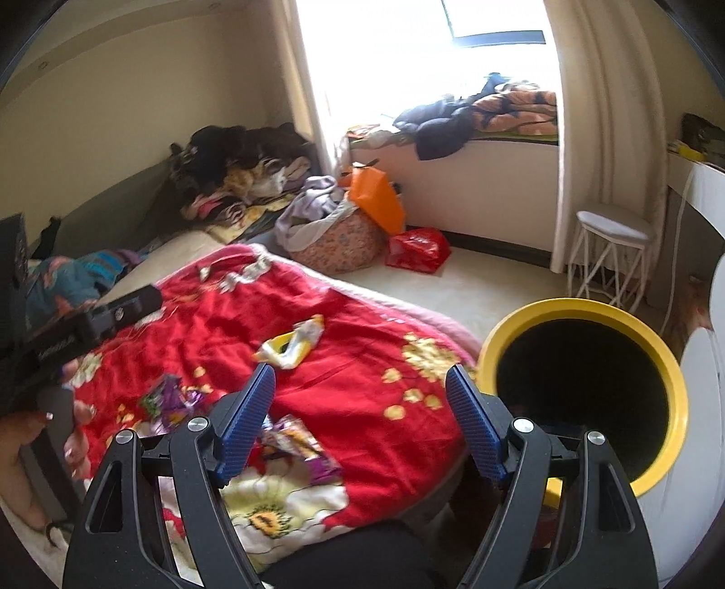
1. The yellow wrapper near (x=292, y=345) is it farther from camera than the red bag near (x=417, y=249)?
No
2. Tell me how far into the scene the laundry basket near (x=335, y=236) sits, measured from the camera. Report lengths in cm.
It's 146.8cm away.
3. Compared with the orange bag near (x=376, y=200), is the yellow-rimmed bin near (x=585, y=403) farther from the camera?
No
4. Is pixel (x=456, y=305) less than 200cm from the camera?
Yes
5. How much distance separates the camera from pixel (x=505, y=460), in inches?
Somewhere near 2.4in.
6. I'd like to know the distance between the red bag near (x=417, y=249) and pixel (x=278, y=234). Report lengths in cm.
Somewhere around 79.6cm.
